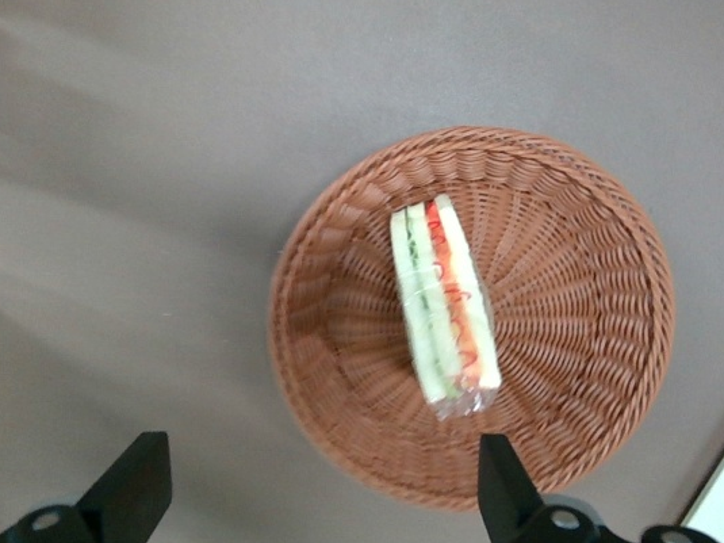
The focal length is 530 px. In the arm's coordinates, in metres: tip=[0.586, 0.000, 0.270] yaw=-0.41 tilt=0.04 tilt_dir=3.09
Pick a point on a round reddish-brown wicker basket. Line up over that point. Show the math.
Round reddish-brown wicker basket: at (608, 389)
Spot straight below the gripper: (361, 280)
Gap right in the image ≈ 0.191 m
Gap up in the image ≈ -0.084 m
Image right, in the arm's axes = (cos(yaw), sin(yaw)) = (cos(-0.41), sin(-0.41)) = (0.917, -0.399)
Image up, in the arm's axes = (-sin(yaw), cos(yaw)) = (0.399, 0.917)
Move = gap right × image right + gap up × image up = 0.191 × (0.917, -0.399) + (-0.084) × (0.399, 0.917) = (0.142, -0.153) m
New position = tip + move = (0.586, 0.000) + (0.142, -0.153) = (0.728, -0.153) m
Length of the move = √(0.142² + (-0.153)²) = 0.209 m
Lined up before moving (within 0.02 m)? 0.209 ≥ 0.02, so no
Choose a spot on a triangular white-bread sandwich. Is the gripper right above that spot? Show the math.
Triangular white-bread sandwich: at (444, 302)
Spot straight below the gripper: (361, 280)
Gap right in the image ≈ 0.056 m
Gap up in the image ≈ 0.001 m
Image right, in the arm's axes = (cos(yaw), sin(yaw)) = (cos(-0.41), sin(-0.41)) = (0.917, -0.399)
Image up, in the arm's axes = (-sin(yaw), cos(yaw)) = (0.399, 0.917)
Move = gap right × image right + gap up × image up = 0.056 × (0.917, -0.399) + 0.001 × (0.399, 0.917) = (0.052, -0.021) m
New position = tip + move = (0.586, 0.000) + (0.052, -0.021) = (0.638, -0.021) m
Length of the move = √(0.052² + (-0.021)²) = 0.056 m
Lined up (within 0.02 m)? 0.056 ≥ 0.02, so no
